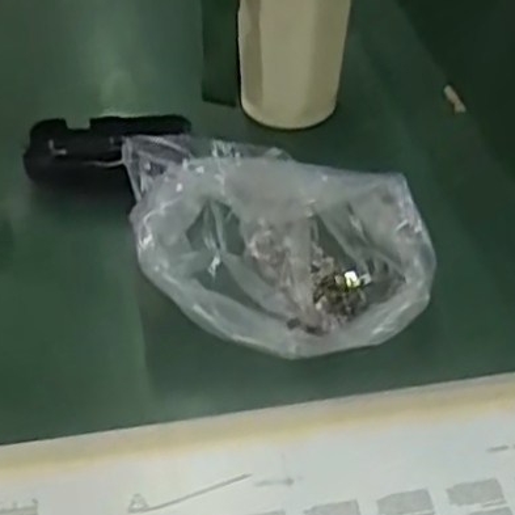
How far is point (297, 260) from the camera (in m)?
0.445
